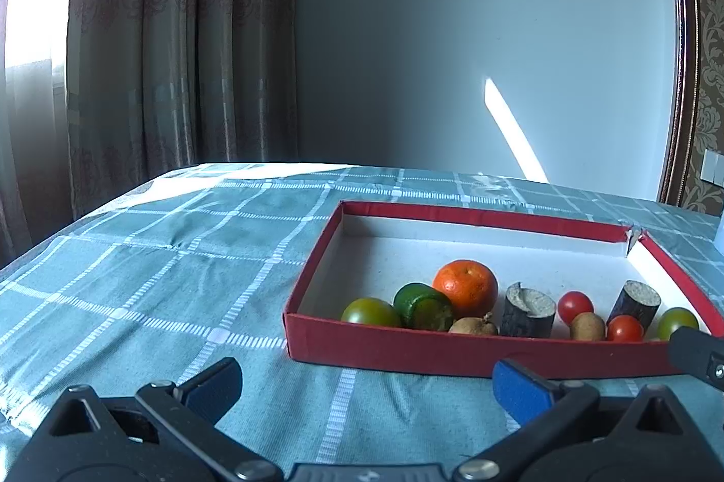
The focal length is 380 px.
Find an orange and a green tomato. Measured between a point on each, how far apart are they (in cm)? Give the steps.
Orange: pixel (468, 283), depth: about 23.9 cm
Green tomato: pixel (366, 310), depth: about 21.1 cm
Gap across the image: about 6.7 cm
Depth gap = 23.9 - 21.1 = 2.8 cm
Straight-line distance = sqrt(gap across the image^2 + depth gap^2) = sqrt(6.7^2 + 2.8^2) = 7.3 cm
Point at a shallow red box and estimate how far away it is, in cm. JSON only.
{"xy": [372, 248], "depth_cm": 34.6}
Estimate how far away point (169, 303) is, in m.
0.26
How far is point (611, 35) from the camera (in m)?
0.78
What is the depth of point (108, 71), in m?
0.64
